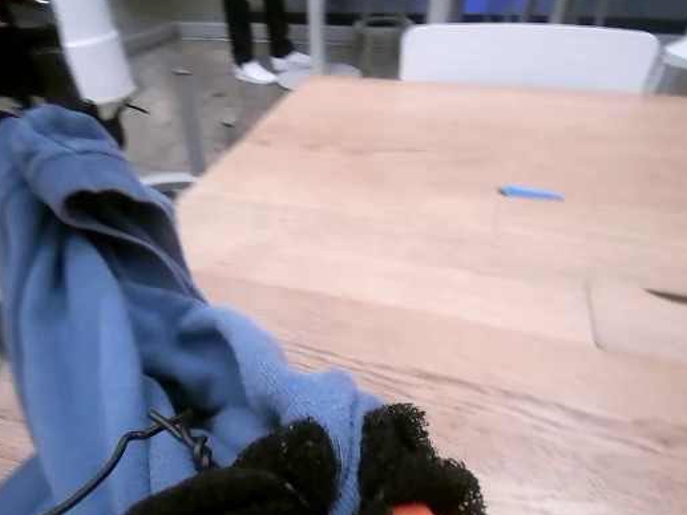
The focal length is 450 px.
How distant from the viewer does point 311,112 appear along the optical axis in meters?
0.80

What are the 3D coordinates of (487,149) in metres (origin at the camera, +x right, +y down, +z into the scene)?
(0.200, -0.151, 0.650)

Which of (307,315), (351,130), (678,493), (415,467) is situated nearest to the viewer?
(415,467)

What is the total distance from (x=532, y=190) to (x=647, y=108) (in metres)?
0.33

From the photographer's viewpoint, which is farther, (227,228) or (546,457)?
(227,228)

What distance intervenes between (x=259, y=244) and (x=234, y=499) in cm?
43.8

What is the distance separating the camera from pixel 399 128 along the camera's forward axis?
28.49 inches

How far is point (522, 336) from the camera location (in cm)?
39.5

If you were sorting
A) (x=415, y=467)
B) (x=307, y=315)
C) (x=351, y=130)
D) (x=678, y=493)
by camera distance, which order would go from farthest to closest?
1. (x=351, y=130)
2. (x=307, y=315)
3. (x=678, y=493)
4. (x=415, y=467)

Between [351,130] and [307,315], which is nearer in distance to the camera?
[307,315]

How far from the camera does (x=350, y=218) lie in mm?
538

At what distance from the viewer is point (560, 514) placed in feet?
0.94

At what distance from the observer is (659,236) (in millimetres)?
481

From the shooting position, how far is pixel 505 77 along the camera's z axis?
86.9 centimetres

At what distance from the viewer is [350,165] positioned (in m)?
0.64

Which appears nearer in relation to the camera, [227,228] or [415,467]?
[415,467]

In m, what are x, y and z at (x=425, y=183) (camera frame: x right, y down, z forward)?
(0.105, -0.095, 0.589)

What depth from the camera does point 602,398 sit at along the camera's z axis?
349 millimetres

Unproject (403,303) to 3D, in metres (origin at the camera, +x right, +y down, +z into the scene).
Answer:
(0.056, 0.043, 0.428)

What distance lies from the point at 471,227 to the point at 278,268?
21.8 centimetres

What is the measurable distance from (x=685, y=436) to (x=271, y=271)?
1.182 feet

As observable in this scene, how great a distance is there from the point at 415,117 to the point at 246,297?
0.46 meters

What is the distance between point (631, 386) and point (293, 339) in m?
0.27
